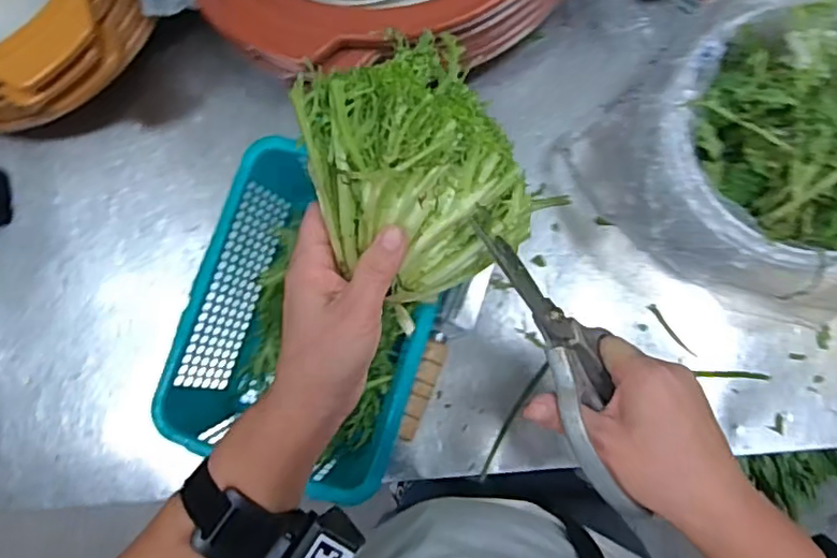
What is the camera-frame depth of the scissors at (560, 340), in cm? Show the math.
Edge pixels: (505, 241), (625, 513)
Real span parallel to the image plane ≈ 17.7 cm
Apparent span = sqrt((625 - 505)^2 + (513 - 241)^2) = 297 px
Focal length ≈ 640 px
Distance from the camera = focal length * real span / apparent span = 640 * 17.7 / 297 = 38.1 cm
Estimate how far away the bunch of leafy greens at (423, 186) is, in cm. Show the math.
Edge pixels: (308, 71), (448, 290)
Real span parallel to the image plane ≈ 15.6 cm
Apparent span = sqrt((448 - 308)^2 + (290 - 71)^2) = 260 px
Distance from the camera = focal length * real span / apparent span = 640 * 15.6 / 260 = 38.4 cm
